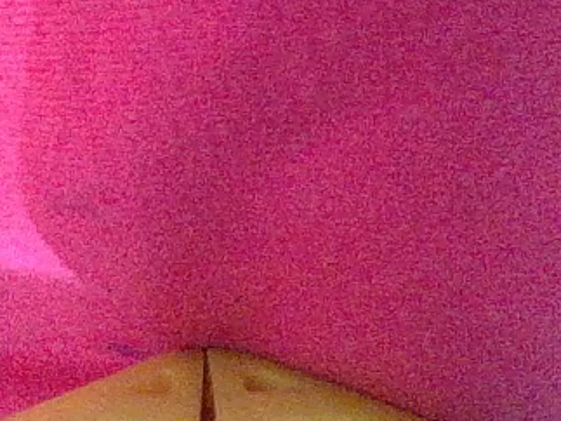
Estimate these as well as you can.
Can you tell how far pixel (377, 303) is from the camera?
8cm

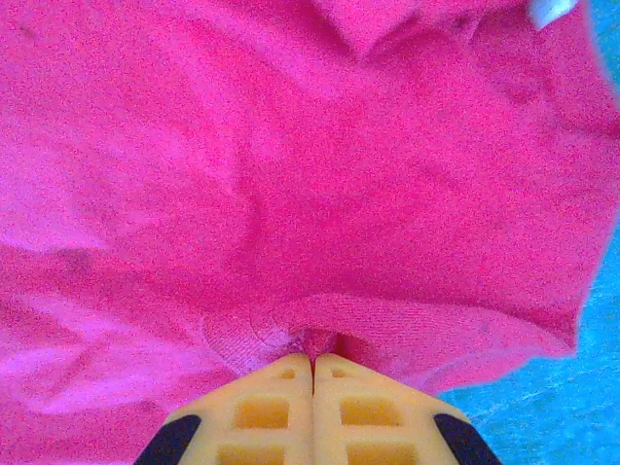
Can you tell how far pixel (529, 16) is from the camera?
18cm

